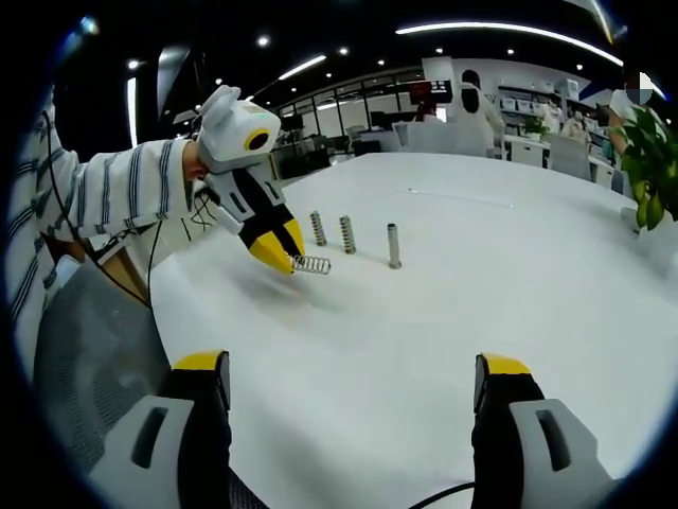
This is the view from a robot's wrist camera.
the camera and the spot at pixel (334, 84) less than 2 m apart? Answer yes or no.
No
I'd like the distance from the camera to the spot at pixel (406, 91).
4.50 m
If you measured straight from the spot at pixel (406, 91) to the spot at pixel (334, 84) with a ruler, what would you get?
1.96 m
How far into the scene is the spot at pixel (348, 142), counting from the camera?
5.18 m
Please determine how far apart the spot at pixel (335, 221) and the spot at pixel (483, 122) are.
2.23 m
